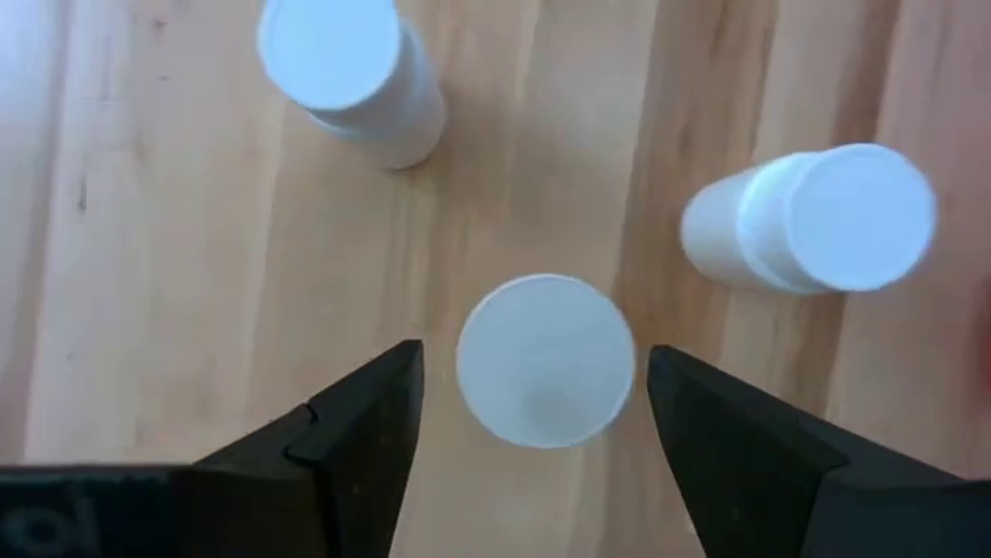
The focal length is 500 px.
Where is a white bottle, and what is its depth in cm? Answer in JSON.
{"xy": [813, 225], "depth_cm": 11.8}
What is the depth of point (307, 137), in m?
0.191
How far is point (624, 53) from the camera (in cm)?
18.6
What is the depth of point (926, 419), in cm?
18.8
